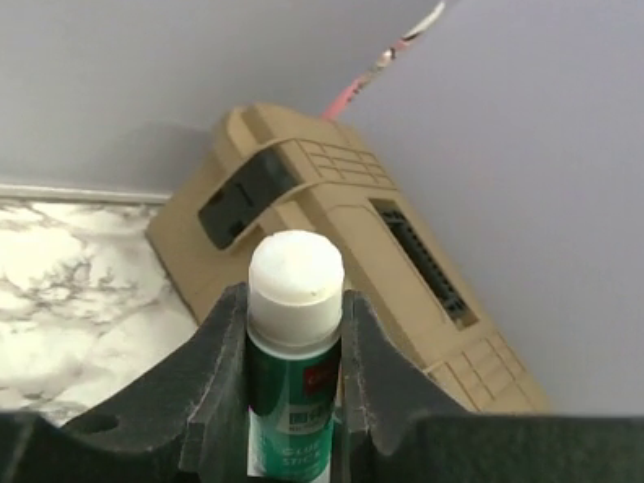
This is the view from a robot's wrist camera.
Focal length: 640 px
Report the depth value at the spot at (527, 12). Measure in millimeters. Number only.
761
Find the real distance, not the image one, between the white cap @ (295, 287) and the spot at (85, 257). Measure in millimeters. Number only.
581
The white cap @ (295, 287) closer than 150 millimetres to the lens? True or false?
True.
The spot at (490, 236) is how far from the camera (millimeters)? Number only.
787
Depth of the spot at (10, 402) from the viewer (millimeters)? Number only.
491
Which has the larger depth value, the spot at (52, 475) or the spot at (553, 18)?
spot at (553, 18)
